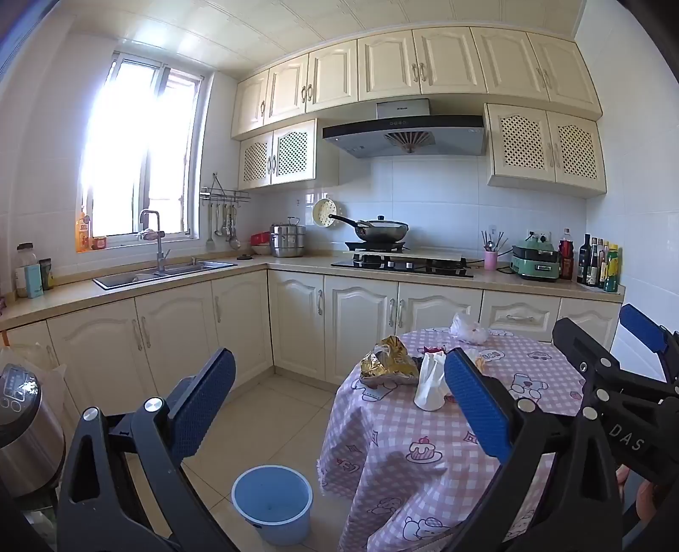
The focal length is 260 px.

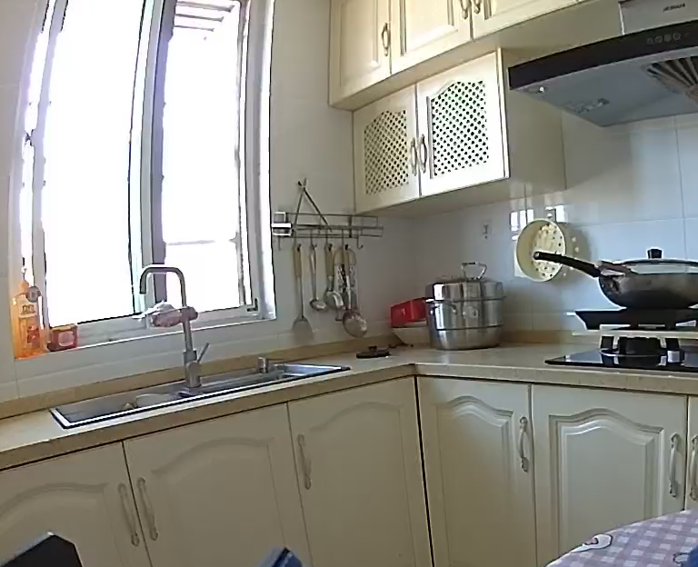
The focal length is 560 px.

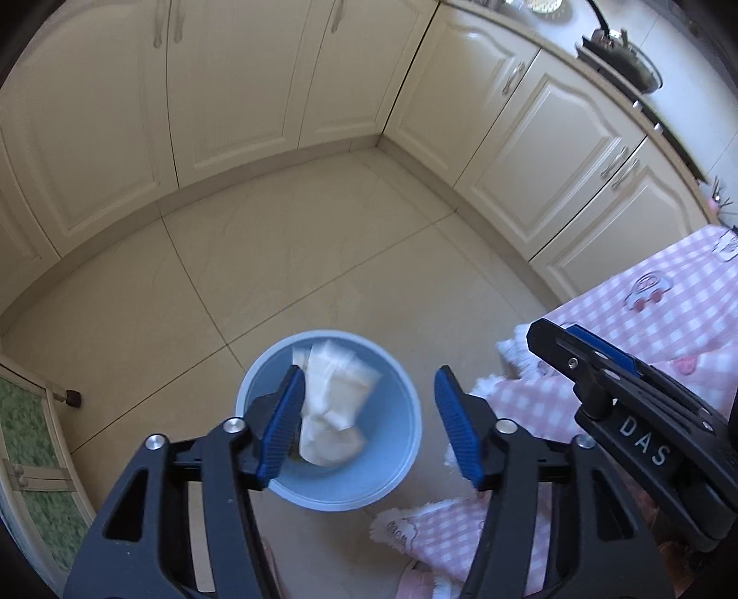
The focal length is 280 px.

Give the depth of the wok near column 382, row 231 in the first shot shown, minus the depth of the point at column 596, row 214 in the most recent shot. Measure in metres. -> 0.798m
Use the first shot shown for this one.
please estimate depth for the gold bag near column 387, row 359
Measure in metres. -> 0.461m
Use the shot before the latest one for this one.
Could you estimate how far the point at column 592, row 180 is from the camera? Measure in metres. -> 1.735m
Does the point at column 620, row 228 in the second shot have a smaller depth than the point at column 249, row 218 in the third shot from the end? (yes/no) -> yes
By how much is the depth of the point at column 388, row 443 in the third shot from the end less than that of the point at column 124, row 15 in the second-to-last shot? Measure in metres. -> 1.516m
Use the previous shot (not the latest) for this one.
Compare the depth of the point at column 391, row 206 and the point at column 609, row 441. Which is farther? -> the point at column 391, row 206
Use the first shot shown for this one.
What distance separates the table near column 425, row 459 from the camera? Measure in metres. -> 0.273m
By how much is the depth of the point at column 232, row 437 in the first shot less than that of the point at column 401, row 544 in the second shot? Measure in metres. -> 0.470m
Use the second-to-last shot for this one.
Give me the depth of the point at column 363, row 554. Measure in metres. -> 1.438m
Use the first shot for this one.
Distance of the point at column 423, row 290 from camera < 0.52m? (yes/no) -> no
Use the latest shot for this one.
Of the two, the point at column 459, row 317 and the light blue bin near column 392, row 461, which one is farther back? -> the point at column 459, row 317
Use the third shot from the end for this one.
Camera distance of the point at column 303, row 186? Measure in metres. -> 1.880m
